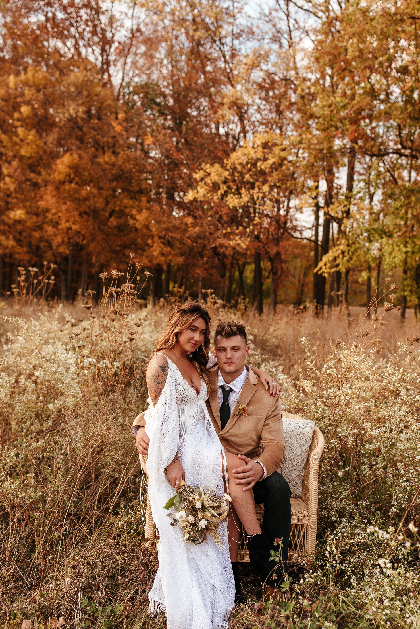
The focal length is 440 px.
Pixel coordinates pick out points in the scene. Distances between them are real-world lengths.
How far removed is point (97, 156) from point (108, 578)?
14.2 m

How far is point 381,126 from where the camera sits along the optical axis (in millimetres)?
9547

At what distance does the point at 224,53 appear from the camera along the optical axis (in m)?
14.6

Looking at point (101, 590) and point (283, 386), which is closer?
point (101, 590)

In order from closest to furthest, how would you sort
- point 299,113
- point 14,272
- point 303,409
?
point 303,409, point 299,113, point 14,272

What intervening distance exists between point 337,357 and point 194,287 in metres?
22.9

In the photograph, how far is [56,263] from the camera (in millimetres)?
18803

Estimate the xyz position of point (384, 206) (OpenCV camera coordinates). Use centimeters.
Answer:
(376, -234, 955)

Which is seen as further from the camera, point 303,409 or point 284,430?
point 303,409

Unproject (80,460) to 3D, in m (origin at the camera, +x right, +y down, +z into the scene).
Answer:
(-0.97, 1.09, 3.32)

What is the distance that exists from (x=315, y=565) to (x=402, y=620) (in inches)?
27.3

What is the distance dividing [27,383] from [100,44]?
17298mm

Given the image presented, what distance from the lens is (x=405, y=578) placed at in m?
2.55

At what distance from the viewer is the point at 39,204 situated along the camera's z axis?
1366 centimetres

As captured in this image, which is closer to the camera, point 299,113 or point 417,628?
point 417,628

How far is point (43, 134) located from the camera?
14.7m

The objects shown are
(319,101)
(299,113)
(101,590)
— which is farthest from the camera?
(299,113)

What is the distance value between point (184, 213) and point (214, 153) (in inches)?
87.2

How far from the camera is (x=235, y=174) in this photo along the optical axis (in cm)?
1187

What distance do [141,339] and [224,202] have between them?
903 centimetres

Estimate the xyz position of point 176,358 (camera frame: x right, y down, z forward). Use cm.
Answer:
(-22, 29, 291)

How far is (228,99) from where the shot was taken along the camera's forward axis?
11.5 m

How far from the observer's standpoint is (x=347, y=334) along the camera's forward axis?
599 cm
